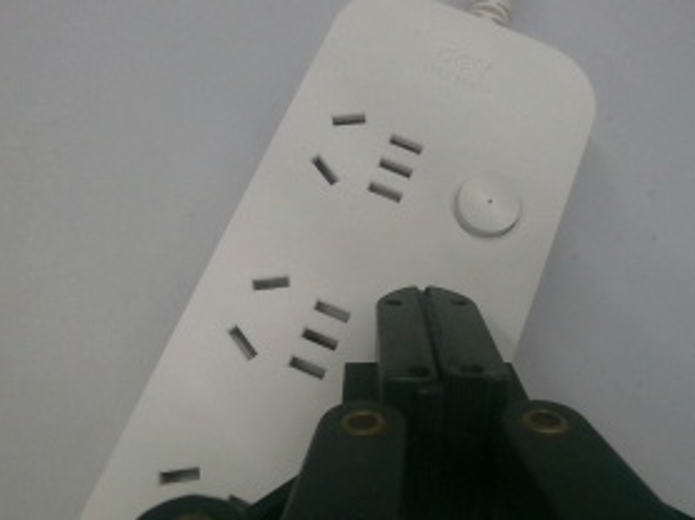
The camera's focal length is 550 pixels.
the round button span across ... 0.014 m
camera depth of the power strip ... 0.120 m
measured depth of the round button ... 0.119 m
